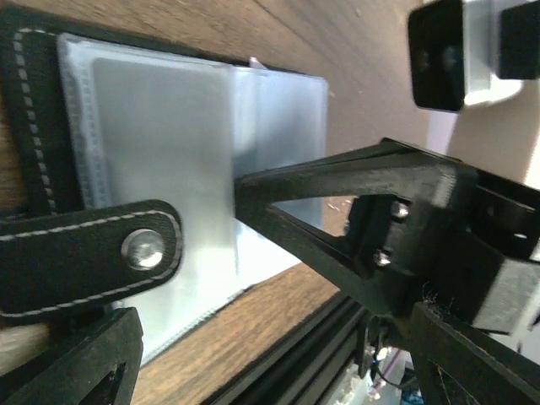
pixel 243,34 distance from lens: 14.0 centimeters.
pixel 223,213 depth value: 13.1 centimeters.
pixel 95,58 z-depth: 8.3 centimeters.
